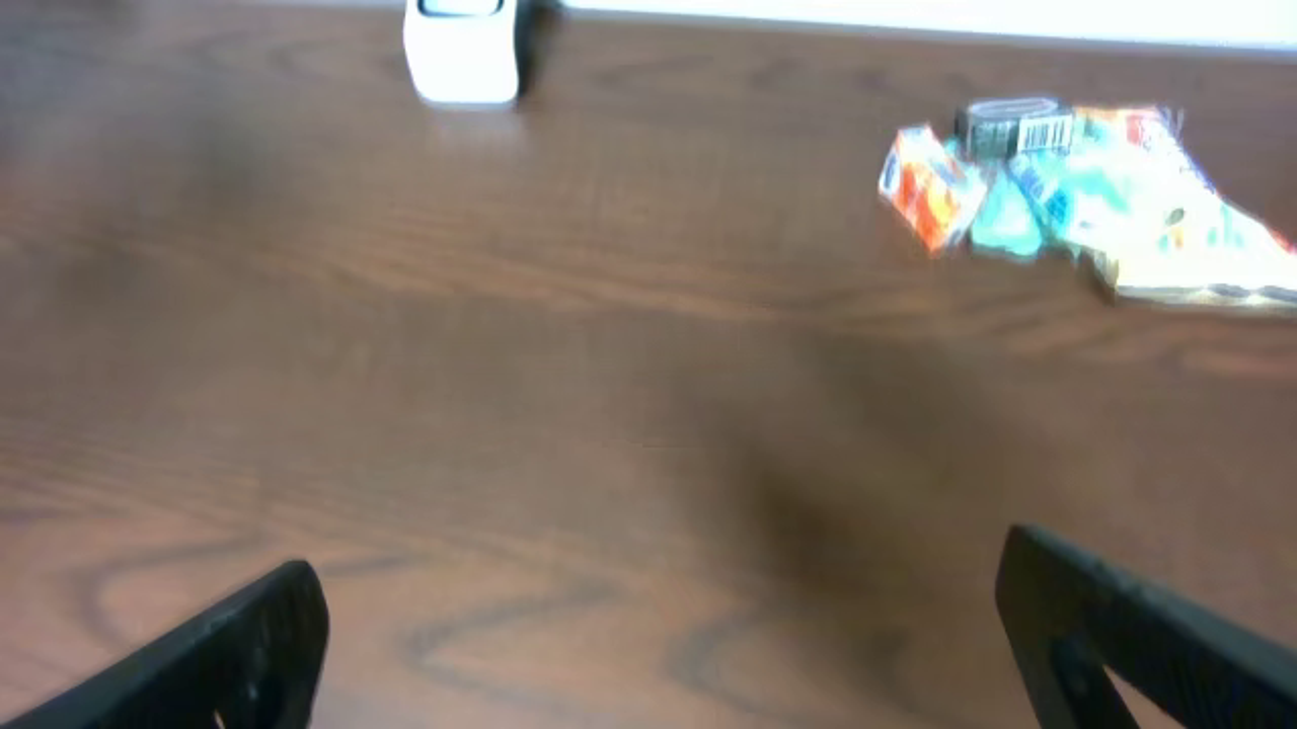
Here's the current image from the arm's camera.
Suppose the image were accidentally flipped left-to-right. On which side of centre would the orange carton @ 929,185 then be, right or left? Left
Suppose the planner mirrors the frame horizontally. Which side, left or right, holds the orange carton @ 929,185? Left
